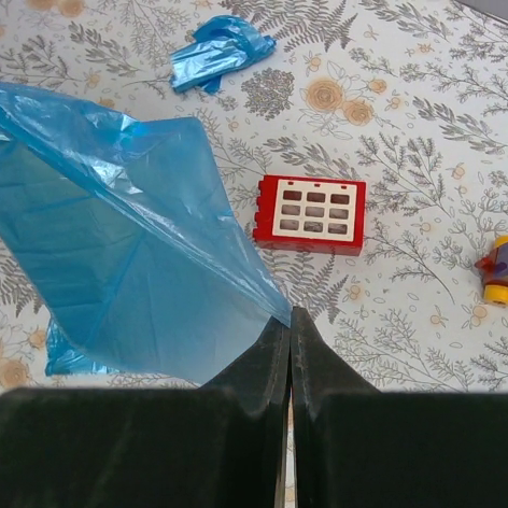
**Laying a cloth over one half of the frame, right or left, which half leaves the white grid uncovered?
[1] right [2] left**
2

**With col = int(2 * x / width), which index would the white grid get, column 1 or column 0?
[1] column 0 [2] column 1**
2

